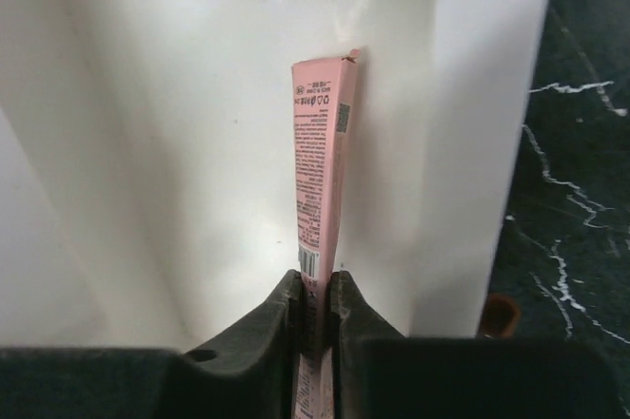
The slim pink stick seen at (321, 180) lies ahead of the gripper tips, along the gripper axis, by 1 cm.
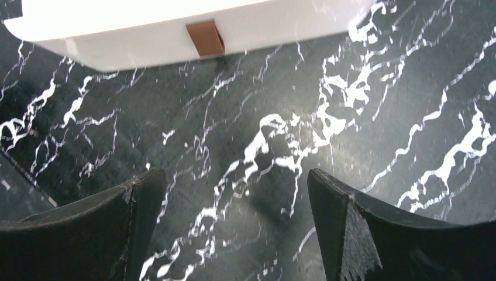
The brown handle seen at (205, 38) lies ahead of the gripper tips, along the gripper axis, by 10 cm.
